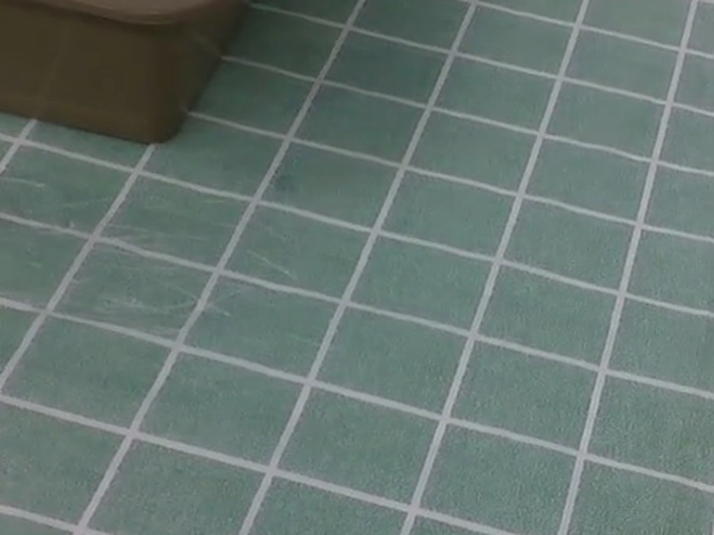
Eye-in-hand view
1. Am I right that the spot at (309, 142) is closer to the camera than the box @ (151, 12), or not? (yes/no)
no
